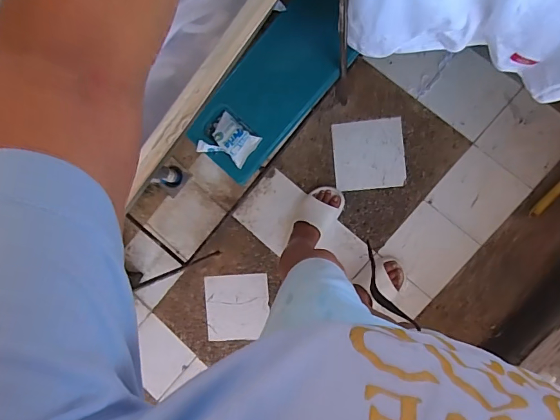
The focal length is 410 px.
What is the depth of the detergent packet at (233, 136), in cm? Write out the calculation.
Edge pixels: (212, 124), (251, 154)
Actual span ≈ 11.2 cm
Span in pixels = √((251 − 212)² + (154 − 124)²) = 49 px
Depth = focal length × actual span / span in pixels = 410 × 11.2 / 49 = 93.7 cm
